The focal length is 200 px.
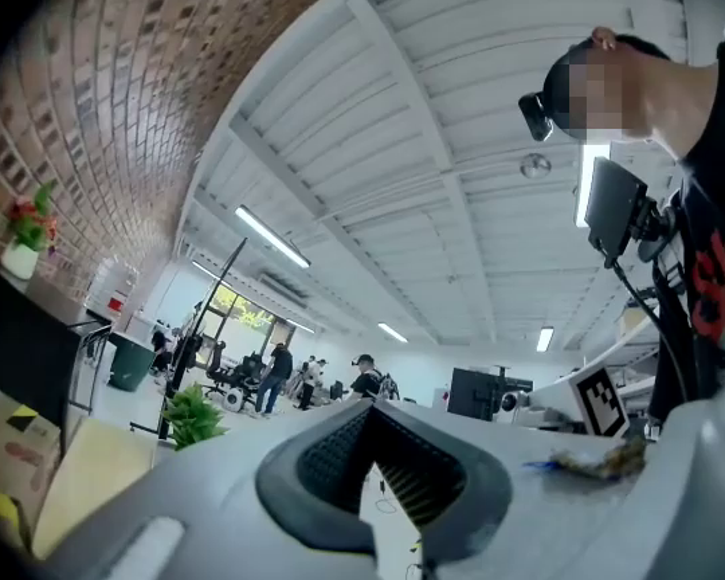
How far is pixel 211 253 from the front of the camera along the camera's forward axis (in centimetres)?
425.3

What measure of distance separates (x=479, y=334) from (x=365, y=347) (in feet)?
8.94

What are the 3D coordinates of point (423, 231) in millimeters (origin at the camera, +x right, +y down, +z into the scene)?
(693, -684, 2215)

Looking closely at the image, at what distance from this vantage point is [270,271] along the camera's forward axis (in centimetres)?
454.3

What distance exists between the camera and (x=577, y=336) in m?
2.52

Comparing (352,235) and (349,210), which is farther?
(352,235)

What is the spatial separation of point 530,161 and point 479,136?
505mm

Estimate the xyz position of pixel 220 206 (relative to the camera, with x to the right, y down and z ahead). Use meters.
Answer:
(-2.353, -1.370, 2.935)

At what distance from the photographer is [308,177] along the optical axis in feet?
6.80

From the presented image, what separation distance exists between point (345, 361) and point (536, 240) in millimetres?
4435

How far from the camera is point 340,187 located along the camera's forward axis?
206.4cm

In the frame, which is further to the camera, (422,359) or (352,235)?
(422,359)

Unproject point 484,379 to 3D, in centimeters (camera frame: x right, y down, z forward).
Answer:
(155.7, 117.5, 219.5)

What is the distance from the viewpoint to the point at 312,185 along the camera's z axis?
2.16m

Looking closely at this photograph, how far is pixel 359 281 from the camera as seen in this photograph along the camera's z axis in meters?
3.72

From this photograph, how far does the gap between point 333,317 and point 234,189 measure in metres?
3.40

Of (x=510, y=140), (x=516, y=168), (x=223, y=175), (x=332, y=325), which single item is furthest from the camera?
(x=332, y=325)

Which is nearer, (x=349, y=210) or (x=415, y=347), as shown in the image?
(x=349, y=210)

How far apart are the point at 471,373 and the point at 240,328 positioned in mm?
5406

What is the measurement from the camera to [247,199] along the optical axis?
8.723 feet

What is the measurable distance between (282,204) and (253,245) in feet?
4.04

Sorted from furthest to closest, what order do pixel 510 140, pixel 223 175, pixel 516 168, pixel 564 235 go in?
pixel 223 175
pixel 564 235
pixel 516 168
pixel 510 140

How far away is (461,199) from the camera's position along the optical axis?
1.47 m
